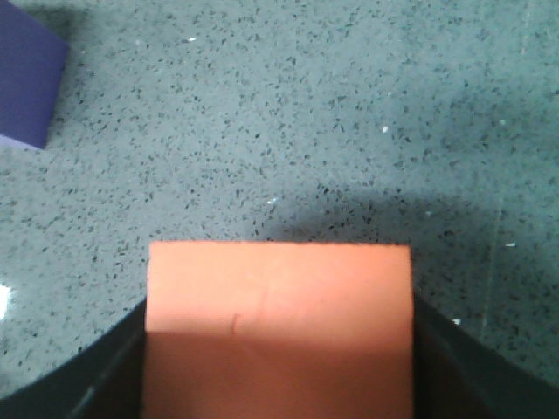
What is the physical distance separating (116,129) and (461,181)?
16.7 centimetres

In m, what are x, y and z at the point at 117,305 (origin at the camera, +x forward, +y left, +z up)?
(0.206, 0.076, -0.051)

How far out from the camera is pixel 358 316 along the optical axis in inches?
3.59

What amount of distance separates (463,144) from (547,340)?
83mm

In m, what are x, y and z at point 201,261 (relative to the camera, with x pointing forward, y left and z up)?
(0.098, 0.017, -0.014)

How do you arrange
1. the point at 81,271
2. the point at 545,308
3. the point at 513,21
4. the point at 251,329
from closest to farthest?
the point at 251,329 → the point at 545,308 → the point at 513,21 → the point at 81,271

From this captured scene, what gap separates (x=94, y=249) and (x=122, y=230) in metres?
0.017

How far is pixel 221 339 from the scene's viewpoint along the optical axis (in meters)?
0.092

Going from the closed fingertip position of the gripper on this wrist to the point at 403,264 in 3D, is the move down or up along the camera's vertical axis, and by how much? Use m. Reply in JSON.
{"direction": "up", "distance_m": 0.018}

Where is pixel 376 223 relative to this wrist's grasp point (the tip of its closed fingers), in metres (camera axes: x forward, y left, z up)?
(0.070, -0.040, 0.022)

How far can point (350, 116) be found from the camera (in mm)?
197

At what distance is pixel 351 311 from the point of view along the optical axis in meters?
0.091

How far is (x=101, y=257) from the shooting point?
0.696 ft

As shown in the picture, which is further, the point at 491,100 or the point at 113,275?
the point at 113,275

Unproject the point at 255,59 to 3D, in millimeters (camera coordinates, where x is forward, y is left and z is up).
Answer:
(212, 10, 69)

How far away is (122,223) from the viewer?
0.213 meters

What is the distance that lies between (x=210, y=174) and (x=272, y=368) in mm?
132

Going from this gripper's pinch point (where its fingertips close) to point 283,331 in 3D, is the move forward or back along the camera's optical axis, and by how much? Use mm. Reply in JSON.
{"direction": "back", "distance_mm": 26}

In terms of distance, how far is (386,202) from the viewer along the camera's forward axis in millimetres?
187

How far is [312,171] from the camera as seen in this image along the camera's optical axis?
7.74 inches

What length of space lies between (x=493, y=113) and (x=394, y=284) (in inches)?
4.93

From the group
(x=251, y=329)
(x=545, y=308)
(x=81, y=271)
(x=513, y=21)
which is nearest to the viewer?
(x=251, y=329)

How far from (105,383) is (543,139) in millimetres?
182

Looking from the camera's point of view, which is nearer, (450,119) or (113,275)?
(450,119)

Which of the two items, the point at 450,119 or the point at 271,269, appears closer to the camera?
the point at 271,269

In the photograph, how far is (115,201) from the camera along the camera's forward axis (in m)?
0.216

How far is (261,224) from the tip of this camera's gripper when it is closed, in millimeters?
84
